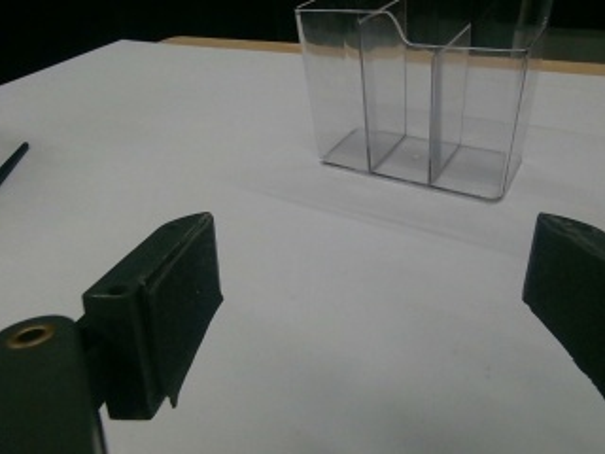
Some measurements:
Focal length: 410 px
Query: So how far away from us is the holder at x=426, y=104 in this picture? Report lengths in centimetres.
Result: 21.7 centimetres.
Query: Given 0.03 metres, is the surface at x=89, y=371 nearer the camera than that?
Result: No.
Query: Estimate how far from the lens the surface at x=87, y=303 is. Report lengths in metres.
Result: 0.069 metres.
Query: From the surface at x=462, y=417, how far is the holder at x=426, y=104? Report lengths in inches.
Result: 6.1 inches.
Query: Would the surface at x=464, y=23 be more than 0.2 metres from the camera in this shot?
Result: Yes.
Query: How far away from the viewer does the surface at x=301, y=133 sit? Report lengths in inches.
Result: 13.3 inches.
